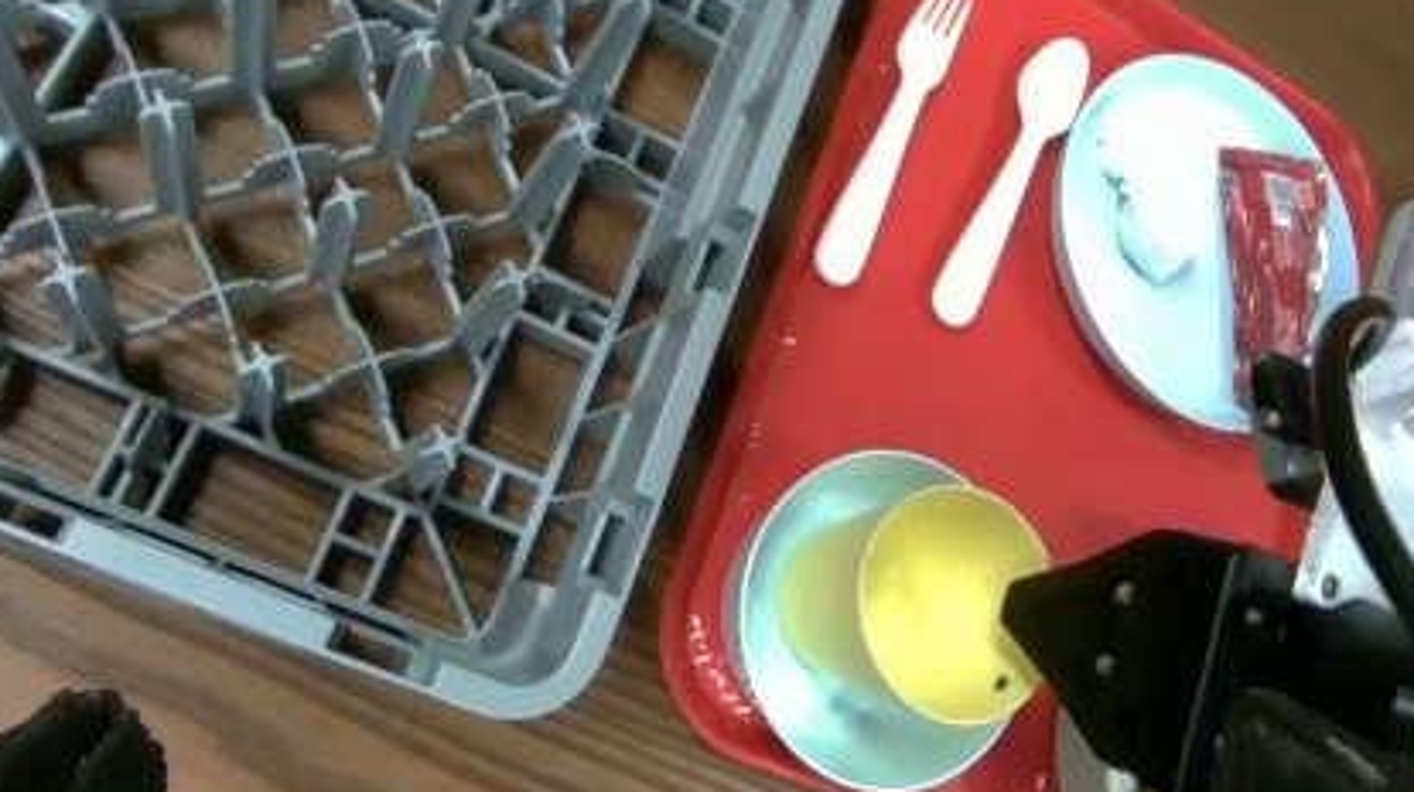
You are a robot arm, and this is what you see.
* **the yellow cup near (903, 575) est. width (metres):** 0.071
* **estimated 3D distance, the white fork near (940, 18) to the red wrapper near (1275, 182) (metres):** 0.193
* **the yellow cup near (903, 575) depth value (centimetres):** 35.0
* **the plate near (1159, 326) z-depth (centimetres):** 51.6
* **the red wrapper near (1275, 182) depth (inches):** 21.4
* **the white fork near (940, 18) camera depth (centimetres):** 50.0
